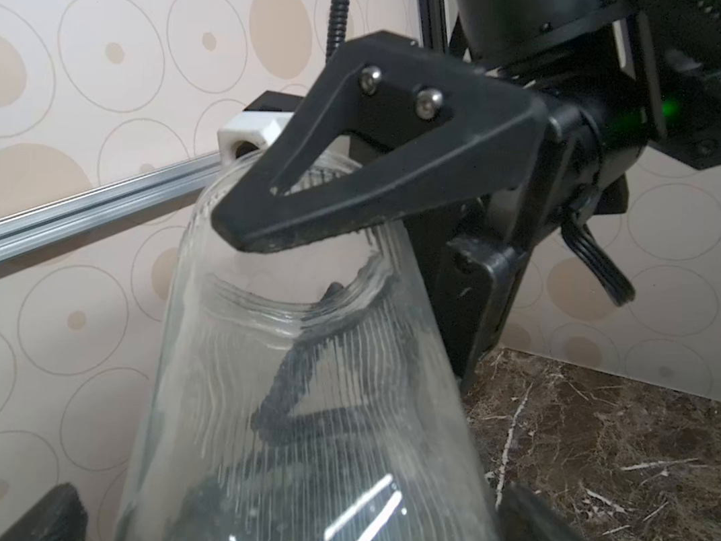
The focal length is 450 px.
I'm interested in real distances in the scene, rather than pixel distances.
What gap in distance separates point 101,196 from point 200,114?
155 mm

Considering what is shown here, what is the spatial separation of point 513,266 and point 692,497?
1.844ft

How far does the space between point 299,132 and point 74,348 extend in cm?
41.8

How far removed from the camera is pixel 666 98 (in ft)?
0.63

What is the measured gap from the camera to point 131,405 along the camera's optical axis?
18.62 inches

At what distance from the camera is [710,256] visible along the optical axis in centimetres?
69.1

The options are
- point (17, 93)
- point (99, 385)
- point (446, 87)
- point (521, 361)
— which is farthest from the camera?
point (521, 361)

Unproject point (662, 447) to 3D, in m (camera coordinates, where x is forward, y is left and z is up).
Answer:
(0.626, -0.359, -0.200)

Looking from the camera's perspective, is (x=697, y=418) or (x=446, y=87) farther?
(x=697, y=418)

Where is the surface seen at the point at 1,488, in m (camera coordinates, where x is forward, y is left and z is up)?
(0.382, 0.336, -0.192)

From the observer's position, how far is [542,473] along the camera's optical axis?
60.8 centimetres

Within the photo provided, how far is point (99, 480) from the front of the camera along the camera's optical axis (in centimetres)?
45.4

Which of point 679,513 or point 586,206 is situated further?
point 679,513

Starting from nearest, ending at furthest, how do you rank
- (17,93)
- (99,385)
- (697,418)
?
(17,93) < (99,385) < (697,418)

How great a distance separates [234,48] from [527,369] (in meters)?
0.64

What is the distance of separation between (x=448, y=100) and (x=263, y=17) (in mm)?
517

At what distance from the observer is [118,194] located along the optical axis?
1.308ft

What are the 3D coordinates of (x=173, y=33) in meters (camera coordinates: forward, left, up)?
(0.452, 0.203, 0.240)

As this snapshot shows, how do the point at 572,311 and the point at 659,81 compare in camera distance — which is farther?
the point at 572,311

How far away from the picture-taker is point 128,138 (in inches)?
16.91

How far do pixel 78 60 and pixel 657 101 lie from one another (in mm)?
443

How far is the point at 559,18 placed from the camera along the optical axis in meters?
0.18

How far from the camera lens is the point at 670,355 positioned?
767 mm
